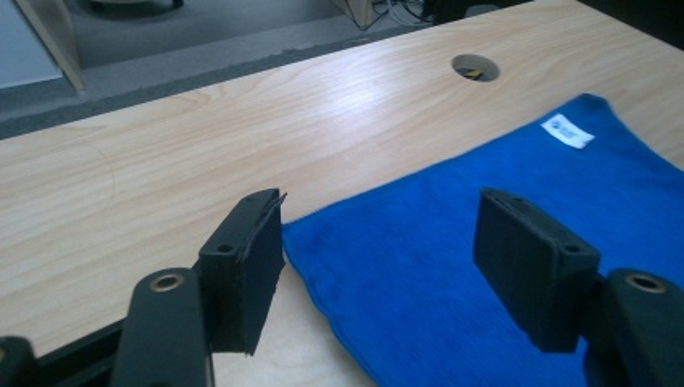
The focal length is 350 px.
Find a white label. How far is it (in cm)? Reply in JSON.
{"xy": [558, 126], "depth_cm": 29.4}
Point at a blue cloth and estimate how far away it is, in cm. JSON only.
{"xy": [378, 249], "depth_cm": 21.6}
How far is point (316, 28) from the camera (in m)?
1.550
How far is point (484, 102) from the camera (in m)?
0.319
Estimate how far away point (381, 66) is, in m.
0.344
